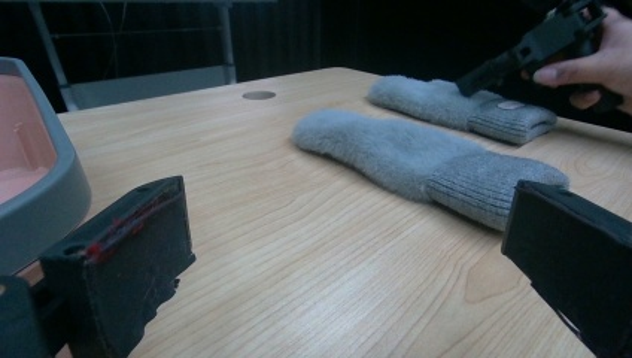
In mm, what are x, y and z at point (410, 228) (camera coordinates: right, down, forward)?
(62, 33, 214)

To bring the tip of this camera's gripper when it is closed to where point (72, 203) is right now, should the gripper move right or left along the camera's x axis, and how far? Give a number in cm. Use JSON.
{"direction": "left", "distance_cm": 8.0}

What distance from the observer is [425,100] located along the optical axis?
0.388 meters

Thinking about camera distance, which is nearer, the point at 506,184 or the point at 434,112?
the point at 506,184

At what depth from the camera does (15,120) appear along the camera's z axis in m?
0.251

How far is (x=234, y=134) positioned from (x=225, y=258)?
0.194 meters

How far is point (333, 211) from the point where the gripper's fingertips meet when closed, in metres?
0.118

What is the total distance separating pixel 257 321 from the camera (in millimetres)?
151

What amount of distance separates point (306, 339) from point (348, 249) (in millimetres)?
63

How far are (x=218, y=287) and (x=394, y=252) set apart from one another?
0.334 feet

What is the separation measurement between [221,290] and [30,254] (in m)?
0.095

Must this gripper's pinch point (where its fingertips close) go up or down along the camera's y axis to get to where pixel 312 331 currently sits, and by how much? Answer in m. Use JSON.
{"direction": "down", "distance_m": 0.062}

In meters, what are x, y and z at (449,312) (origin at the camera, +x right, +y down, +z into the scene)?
(0.065, 0.065, 0.157)

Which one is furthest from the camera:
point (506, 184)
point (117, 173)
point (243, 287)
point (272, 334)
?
point (117, 173)

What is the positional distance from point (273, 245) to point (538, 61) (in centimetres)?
31.4

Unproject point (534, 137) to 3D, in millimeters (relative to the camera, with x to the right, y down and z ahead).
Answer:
(239, -45, 352)

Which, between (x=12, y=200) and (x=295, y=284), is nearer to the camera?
(x=12, y=200)

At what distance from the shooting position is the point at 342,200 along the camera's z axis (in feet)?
0.795

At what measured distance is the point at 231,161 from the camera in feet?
0.967

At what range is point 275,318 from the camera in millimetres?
153

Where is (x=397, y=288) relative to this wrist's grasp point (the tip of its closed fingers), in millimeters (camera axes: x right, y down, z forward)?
(33, 50, 56)

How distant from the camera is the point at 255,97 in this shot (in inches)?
18.86

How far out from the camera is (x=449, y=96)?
0.381m

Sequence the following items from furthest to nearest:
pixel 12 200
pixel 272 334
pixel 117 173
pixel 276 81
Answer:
pixel 276 81, pixel 117 173, pixel 272 334, pixel 12 200

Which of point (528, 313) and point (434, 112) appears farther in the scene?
point (434, 112)

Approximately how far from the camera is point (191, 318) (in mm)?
151

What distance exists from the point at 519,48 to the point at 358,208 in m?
0.242
